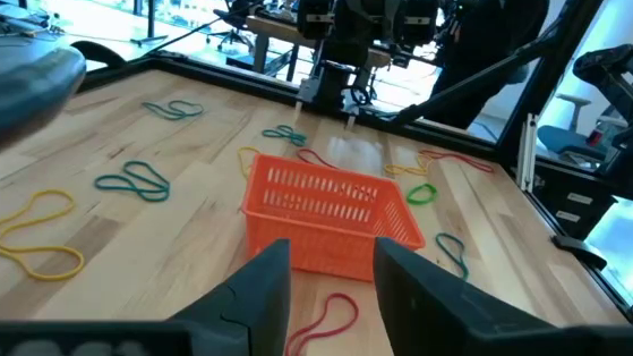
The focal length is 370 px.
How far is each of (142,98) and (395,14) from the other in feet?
1.339

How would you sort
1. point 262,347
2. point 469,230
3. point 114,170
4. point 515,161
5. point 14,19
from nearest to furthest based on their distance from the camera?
point 262,347 → point 114,170 → point 469,230 → point 515,161 → point 14,19

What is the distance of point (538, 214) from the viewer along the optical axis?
0.566 metres

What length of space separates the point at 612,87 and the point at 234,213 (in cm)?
67.2

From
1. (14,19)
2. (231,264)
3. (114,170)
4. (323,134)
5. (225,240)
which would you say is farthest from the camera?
(14,19)

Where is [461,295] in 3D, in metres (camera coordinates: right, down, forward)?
(0.028, 0.022, 0.070)

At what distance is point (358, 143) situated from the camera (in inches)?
25.54

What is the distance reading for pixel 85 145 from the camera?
1.357ft

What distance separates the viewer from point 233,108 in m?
0.646

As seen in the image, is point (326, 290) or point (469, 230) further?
point (469, 230)

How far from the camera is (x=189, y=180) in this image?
0.405 metres

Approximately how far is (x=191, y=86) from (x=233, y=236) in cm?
45.4

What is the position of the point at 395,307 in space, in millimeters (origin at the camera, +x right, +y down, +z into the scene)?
(19, 31, 87)

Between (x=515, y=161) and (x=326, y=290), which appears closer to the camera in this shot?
(x=326, y=290)

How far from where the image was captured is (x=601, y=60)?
25.62 inches

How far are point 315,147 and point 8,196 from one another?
38.6cm

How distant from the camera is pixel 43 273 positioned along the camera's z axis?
0.818 ft

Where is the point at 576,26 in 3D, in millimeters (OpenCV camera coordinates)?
(433, -251, 631)

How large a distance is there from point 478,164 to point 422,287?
692mm

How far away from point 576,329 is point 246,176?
1.390ft

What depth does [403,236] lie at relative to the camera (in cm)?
33.3

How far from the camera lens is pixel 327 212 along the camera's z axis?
15.76 inches

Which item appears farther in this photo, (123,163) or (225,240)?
(123,163)
